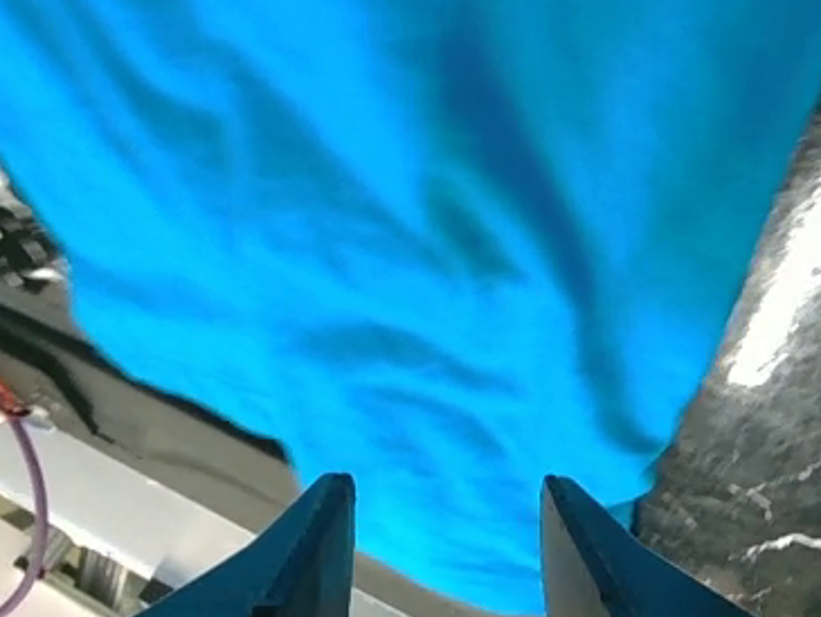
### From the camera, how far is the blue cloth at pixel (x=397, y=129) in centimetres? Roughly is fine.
The distance between the lens and the blue cloth at pixel (x=397, y=129) is 14 cm.

